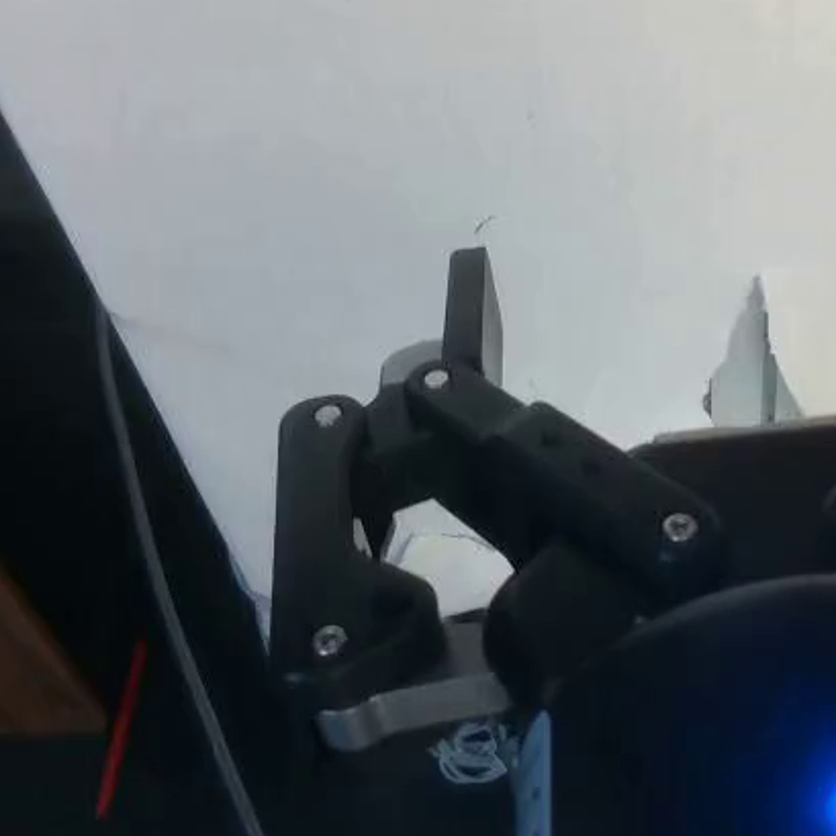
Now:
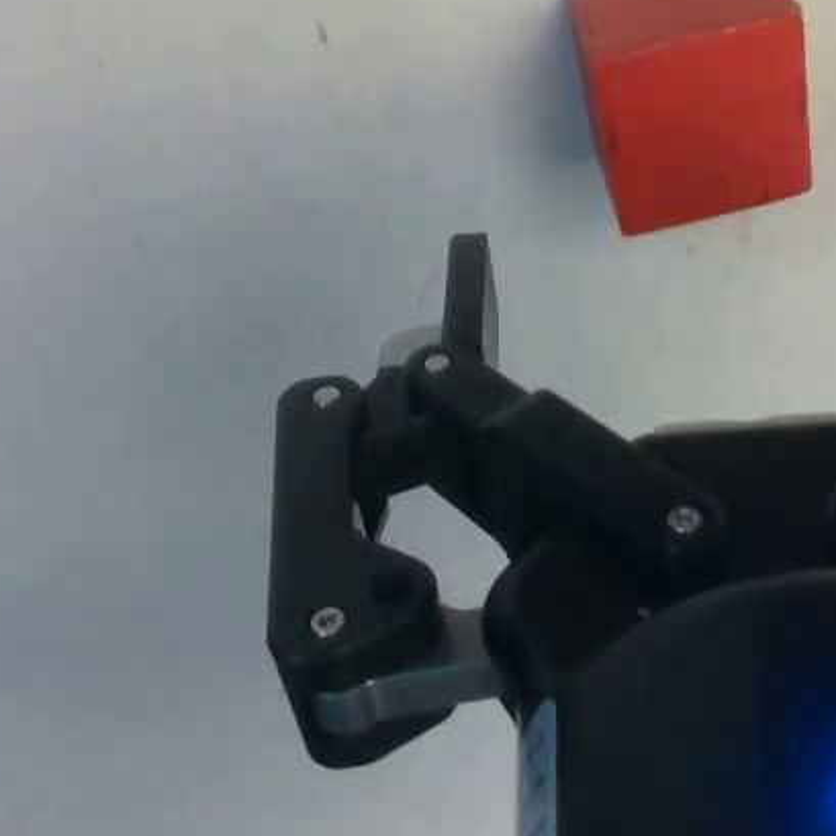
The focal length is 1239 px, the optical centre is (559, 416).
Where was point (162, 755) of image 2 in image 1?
[390, 279]
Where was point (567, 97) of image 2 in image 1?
out of view
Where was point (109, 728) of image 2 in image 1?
[357, 253]
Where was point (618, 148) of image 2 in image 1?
out of view
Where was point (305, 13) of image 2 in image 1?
out of view
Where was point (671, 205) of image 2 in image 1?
out of view
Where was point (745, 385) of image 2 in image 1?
[826, 13]
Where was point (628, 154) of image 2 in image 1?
out of view
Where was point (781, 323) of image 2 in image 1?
out of view
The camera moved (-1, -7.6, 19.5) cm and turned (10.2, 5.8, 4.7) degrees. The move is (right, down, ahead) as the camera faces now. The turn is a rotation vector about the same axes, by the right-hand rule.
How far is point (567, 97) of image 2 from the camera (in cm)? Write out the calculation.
Same point in image 1: out of view, so can't triangulate
Depth ≈ 34.0 cm
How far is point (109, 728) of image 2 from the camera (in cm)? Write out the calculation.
Same point in image 1: (357, 253)
Lens distortion: small
Without the rotation = (357, 253) rotated by (-10.2, -5.8, -4.7) degrees = (223, 496)
Shift in y = 496 − 728 = -232 px
Pixels from centre = 496 − 416 = 80 px
Depth = (focal length × move down − pixels from centre × move ahead) ÷ shift = (1239 × (-7.6) − 80 × 19.5) ÷ (-232) = (-9416.4 − 1560) ÷ (-232) = -10976.4 ÷ (-232) = 47.3 cm
